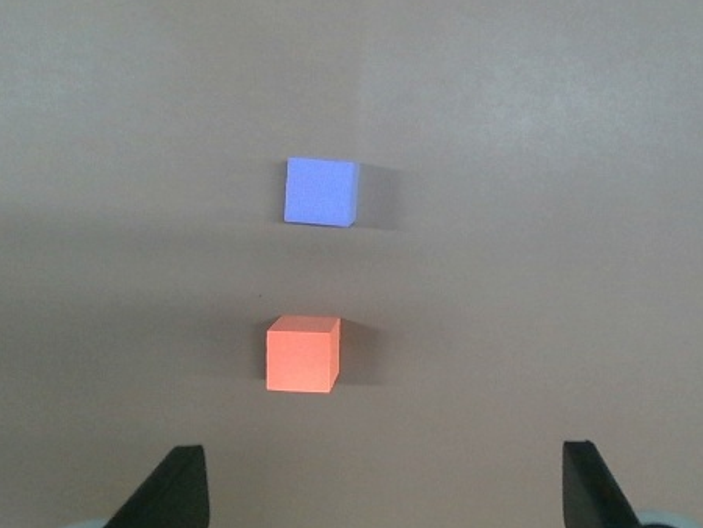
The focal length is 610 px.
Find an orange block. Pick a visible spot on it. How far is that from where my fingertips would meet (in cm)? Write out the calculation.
Where the fingertips would meet: pixel (385, 453), depth ≈ 16.4 cm
Orange block: pixel (302, 344), depth ≈ 58.2 cm
Ahead = object depth - fingertip depth = 58.2 - 16.4 = 41.8 cm
Right of the fingertips ≈ -10.8 cm
Down from the fingertips ≈ 4.7 cm
Total distance = sqrt(ahead^2 + right^2 + down^2) = sqrt(41.8^2 + (-10.8)^2 + 4.7^2) = 43.4 cm
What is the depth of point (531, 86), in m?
0.603
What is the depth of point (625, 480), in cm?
65.7
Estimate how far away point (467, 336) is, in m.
0.639
